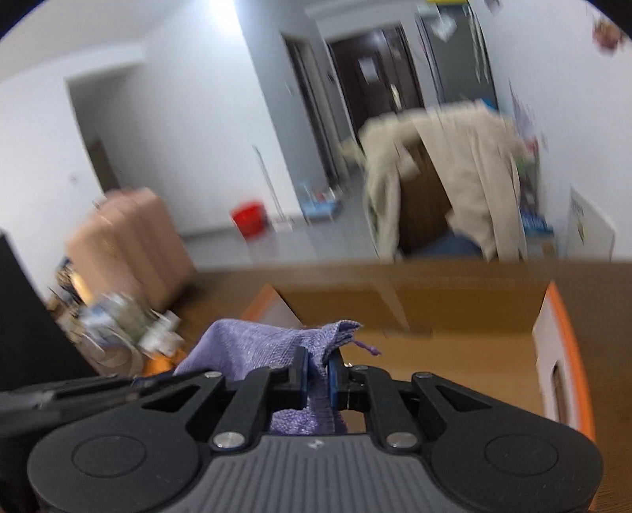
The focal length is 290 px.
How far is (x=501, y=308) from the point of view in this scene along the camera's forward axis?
266 millimetres

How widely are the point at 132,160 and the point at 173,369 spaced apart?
388.6 centimetres

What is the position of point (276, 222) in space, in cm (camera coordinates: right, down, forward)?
(-42.7, -64.1, 294.1)

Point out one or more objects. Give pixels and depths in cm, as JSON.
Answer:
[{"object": "box", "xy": [454, 347], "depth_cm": 29.5}]

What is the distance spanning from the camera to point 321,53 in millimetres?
3202

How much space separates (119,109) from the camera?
2586 mm

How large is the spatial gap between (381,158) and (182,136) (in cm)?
272.6

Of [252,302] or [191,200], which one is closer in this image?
[252,302]

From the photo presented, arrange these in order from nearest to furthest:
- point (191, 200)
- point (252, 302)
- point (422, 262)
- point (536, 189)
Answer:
1. point (422, 262)
2. point (252, 302)
3. point (536, 189)
4. point (191, 200)

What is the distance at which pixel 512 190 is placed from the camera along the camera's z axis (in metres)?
0.685

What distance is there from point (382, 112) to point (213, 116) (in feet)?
8.355

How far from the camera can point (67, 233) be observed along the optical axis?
1.787 m

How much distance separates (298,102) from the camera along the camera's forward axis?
2.720 metres

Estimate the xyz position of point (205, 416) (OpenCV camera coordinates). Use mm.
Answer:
(-31, 36, 71)

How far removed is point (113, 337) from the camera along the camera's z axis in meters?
0.456

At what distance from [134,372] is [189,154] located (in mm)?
3009

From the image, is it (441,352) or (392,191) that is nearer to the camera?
(441,352)

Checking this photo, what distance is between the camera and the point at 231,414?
67 millimetres
